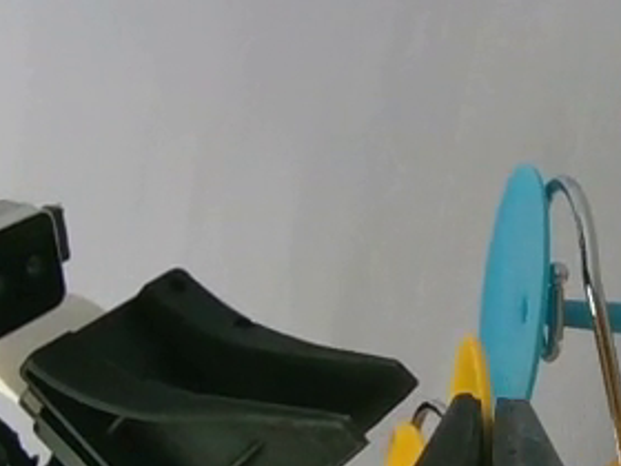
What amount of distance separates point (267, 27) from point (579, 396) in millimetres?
427

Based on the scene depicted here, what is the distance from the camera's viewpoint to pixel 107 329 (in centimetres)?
38.5

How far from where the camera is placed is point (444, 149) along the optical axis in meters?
0.772

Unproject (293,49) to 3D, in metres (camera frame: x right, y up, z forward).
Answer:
(-0.008, 0.136, 0.740)

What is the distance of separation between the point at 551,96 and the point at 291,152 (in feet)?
0.698

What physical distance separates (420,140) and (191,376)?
427 mm

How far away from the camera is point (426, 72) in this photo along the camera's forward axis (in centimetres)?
75.3

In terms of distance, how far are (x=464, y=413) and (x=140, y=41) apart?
64.2 centimetres

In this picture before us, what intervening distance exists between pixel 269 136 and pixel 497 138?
18.1 centimetres

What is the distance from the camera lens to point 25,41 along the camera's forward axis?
2.379 ft

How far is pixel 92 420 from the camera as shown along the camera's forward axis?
0.355 m

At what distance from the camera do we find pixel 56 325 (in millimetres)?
397

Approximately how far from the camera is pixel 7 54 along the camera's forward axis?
0.727 meters

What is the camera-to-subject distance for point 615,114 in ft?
2.537

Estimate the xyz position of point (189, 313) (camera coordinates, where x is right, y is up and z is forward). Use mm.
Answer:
(-45, -32, 390)

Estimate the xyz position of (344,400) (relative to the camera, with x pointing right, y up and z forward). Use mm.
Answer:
(14, -61, 351)

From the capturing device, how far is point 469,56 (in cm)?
75.3

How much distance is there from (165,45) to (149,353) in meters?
0.398
